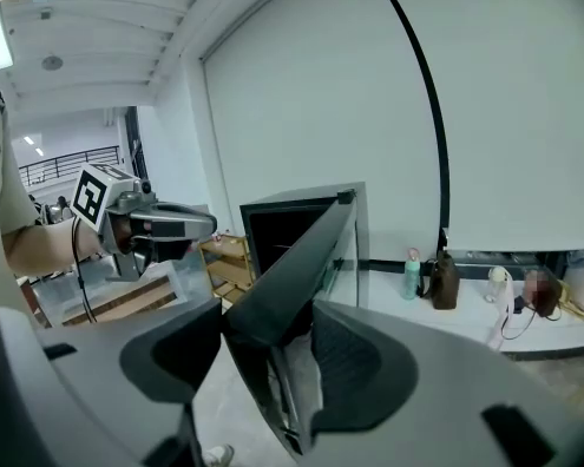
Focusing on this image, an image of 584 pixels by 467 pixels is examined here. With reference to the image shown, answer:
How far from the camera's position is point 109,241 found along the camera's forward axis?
168 mm

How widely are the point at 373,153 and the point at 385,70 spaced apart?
0.477 m

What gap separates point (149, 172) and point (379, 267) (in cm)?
393.9

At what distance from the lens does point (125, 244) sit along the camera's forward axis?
7.26 inches

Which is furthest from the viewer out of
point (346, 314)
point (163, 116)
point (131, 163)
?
point (131, 163)

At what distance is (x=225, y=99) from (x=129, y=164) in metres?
6.532

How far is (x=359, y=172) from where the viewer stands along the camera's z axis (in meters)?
1.011

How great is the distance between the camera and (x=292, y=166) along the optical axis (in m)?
1.241

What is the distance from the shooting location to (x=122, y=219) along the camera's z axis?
17.2cm

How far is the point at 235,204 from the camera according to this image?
175.3 centimetres

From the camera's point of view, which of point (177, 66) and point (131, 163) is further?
point (131, 163)

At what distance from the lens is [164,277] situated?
2000 mm

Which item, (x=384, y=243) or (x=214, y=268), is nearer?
(x=384, y=243)

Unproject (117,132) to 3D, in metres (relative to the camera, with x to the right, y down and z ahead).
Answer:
(-7.002, -3.985, 4.485)

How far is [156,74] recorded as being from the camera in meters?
1.366

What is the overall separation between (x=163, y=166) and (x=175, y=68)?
140.2 centimetres

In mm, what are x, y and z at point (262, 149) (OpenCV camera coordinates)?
(-227, -677, 1318)

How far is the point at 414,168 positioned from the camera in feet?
2.749

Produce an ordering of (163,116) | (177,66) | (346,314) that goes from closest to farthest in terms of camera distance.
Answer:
(346,314), (177,66), (163,116)

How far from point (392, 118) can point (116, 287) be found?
3.240 metres

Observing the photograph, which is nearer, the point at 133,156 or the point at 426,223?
the point at 426,223

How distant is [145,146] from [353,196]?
3.839 meters

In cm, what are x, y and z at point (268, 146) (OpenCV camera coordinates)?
(-17.4, -67.6, 128.1)
